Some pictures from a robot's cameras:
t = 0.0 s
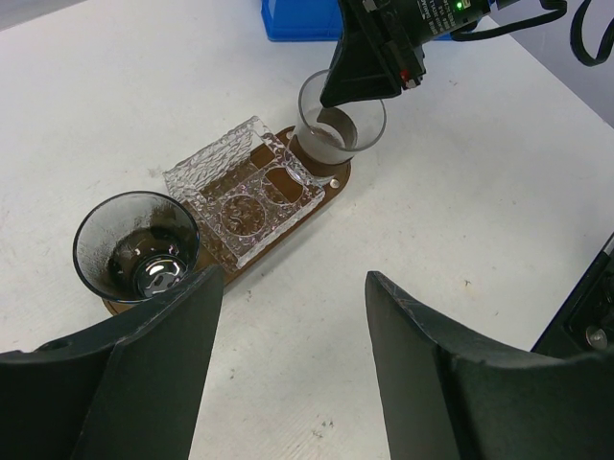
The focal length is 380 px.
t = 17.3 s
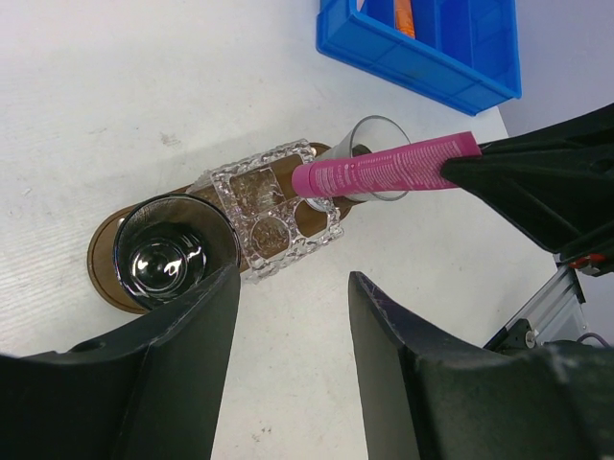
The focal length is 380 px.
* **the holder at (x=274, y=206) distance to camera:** 0.32 m
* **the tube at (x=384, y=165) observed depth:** 0.24 m
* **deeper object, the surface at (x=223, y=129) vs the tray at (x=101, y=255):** The surface at (x=223, y=129)
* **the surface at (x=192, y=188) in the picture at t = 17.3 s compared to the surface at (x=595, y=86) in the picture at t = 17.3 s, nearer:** The surface at (x=192, y=188) in the picture at t = 17.3 s
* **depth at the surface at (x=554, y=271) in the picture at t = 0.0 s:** 0.49 m
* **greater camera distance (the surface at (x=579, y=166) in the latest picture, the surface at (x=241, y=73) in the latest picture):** The surface at (x=241, y=73) in the latest picture
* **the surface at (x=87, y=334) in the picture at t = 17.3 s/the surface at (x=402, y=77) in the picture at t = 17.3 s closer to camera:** The surface at (x=87, y=334) in the picture at t = 17.3 s
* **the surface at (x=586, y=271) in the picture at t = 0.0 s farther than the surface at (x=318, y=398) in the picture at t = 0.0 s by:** 0.13 m
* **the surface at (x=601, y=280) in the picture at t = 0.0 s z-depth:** 0.49 m
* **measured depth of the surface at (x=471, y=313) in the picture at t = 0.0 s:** 0.44 m
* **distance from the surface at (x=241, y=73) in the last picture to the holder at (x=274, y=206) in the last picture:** 0.21 m
